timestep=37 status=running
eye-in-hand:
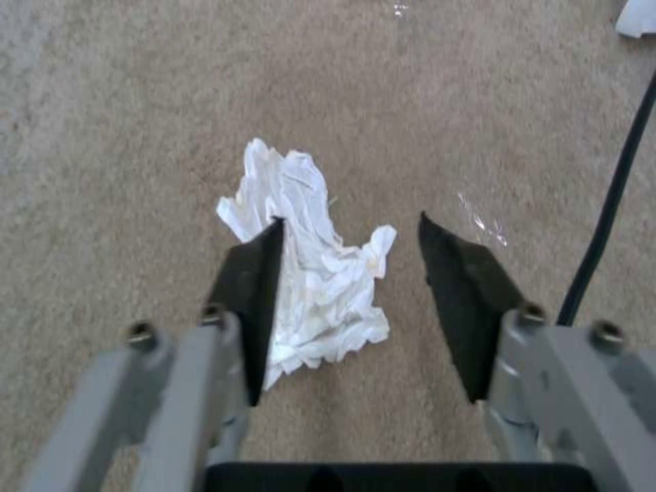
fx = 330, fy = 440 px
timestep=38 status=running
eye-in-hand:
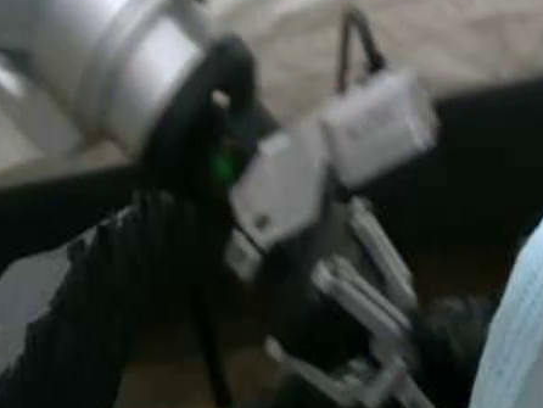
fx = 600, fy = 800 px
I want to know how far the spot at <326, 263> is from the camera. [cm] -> 28.4
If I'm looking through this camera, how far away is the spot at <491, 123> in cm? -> 76.4
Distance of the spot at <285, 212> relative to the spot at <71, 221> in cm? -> 67.4
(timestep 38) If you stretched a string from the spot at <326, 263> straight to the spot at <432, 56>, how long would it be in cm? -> 50.9
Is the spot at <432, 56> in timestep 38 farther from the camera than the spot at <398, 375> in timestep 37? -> yes
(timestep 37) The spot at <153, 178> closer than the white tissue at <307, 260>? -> no
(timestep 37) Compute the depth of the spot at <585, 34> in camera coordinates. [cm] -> 28.8
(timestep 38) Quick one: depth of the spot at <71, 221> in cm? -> 88.8
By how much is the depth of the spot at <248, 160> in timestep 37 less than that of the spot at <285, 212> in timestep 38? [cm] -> 8.4
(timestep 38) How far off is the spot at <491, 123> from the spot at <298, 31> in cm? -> 27.3
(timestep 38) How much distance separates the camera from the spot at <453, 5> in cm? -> 70.5
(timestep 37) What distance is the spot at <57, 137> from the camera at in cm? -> 23.5
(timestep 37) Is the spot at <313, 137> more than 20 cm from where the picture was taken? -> yes
